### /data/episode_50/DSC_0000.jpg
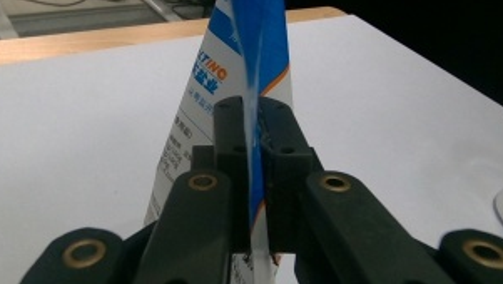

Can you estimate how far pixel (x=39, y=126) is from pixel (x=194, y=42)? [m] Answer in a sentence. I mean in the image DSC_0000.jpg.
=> That's roughly 0.203 m.
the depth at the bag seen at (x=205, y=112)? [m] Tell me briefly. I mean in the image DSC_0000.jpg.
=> Estimated at 0.122 m.
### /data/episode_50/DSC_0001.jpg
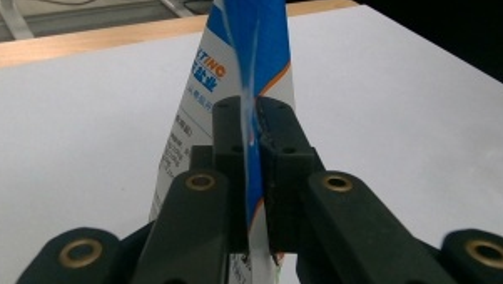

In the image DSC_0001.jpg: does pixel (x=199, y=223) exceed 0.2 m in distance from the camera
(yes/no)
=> no
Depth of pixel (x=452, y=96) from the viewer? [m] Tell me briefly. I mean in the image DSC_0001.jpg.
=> 0.453 m, roughly.
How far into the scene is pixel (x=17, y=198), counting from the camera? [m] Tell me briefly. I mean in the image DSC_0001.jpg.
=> Approximately 0.205 m.
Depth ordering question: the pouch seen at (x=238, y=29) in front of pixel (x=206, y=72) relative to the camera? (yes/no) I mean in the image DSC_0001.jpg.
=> yes
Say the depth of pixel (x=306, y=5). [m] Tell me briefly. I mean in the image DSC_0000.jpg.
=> Estimated at 1.610 m.
